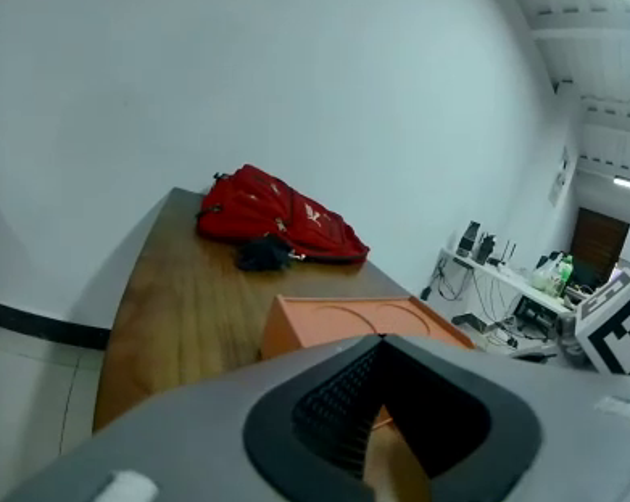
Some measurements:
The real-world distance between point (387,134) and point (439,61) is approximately 51.1 cm.
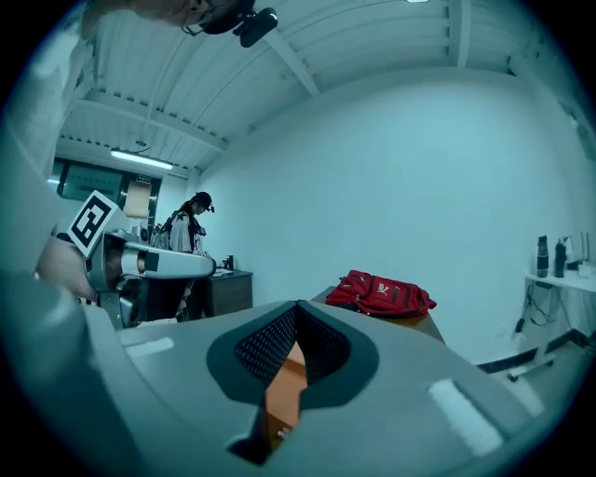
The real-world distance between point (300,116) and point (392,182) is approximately 123.8 cm.
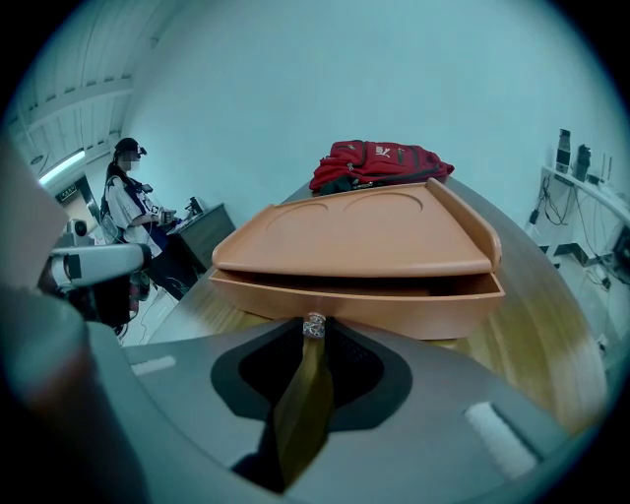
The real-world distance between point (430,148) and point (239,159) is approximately 117.6 cm.
